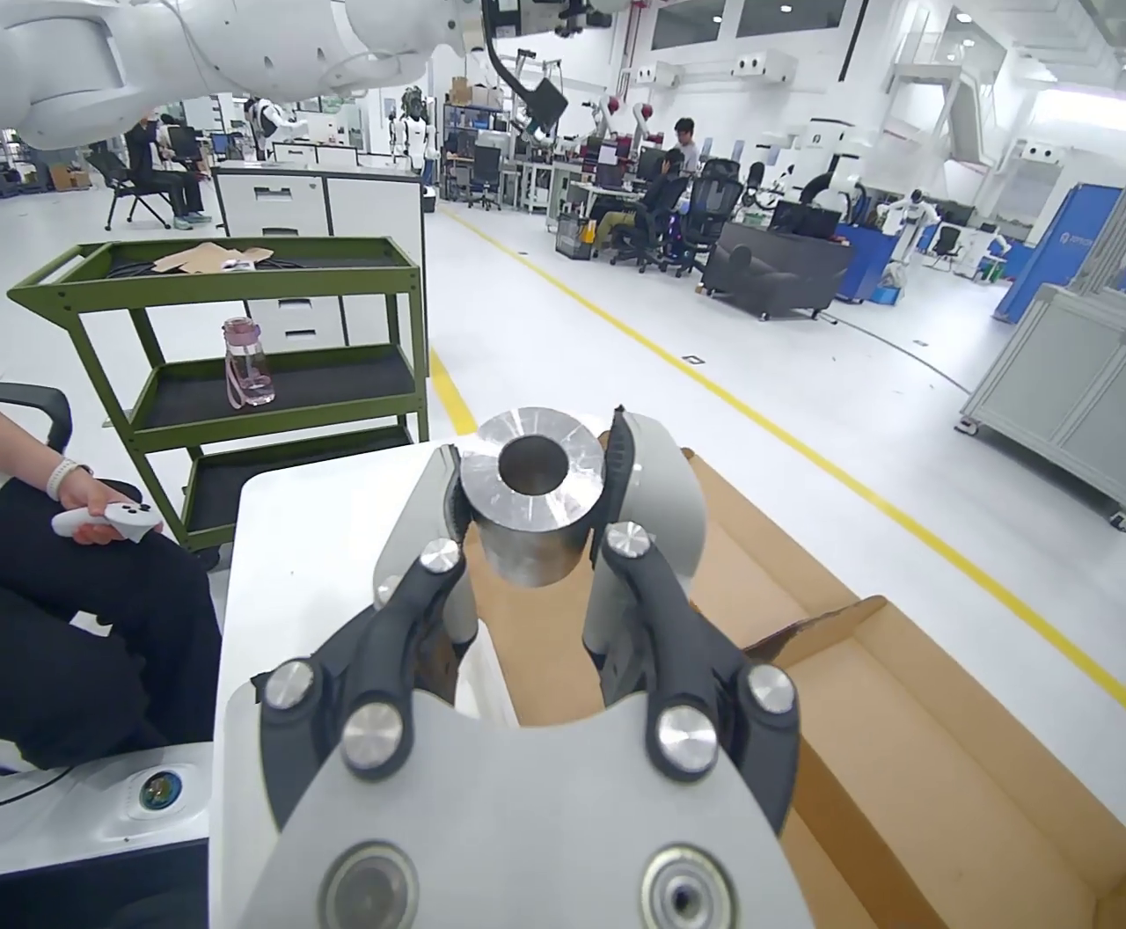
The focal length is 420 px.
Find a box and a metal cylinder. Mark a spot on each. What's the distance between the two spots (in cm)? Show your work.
Box: at (932, 814), depth ~ 29.2 cm
Metal cylinder: at (514, 514), depth ~ 10.4 cm
Gap in the image plane ~ 42.5 cm
Depth gap = 29.2 - 10.4 = 18.8 cm
Total distance = sqrt(gap in the image plane**2 + depth gap**2) = sqrt(42.5**2 + 18.8**2) = 46.5 cm
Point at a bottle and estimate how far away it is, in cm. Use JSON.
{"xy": [248, 372], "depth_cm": 103.4}
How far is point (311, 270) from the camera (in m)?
0.815
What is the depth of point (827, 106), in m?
4.554
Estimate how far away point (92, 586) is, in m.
0.541
